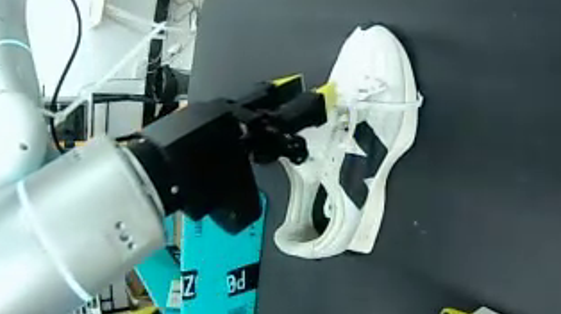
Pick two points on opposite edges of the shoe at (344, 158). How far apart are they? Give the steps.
Actual span ≈ 27.6 cm
Opposite edges: (306, 258), (392, 34)
Span in pixels = √((392 − 306)² + (258 − 34)²) = 240 px
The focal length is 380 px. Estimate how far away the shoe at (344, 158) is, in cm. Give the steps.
Depth = focal length × actual span / span in pixels = 380 × 27.6 / 240 = 43.7 cm
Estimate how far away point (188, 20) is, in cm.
273.9
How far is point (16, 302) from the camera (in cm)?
17.6
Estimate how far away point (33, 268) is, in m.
0.18
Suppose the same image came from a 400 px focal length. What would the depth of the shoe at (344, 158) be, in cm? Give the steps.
Depth = focal length × actual span / span in pixels = 400 × 27.6 / 240 = 46.0 cm
